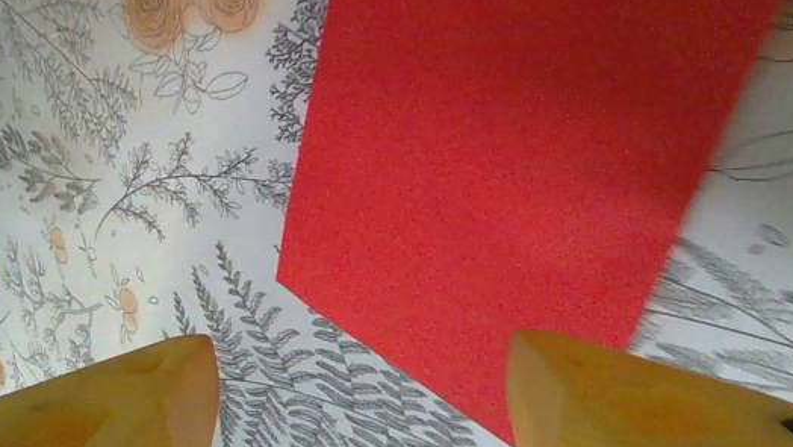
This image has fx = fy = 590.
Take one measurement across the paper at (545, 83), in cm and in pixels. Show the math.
True span ≈ 10.0 cm
Opposite edges: (324, 40), (723, 118)
Apparent span = √((723 - 324)² + (118 - 40)²) = 407 px
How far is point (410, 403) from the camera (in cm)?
17.0
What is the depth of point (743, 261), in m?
0.115
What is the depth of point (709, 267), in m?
0.119
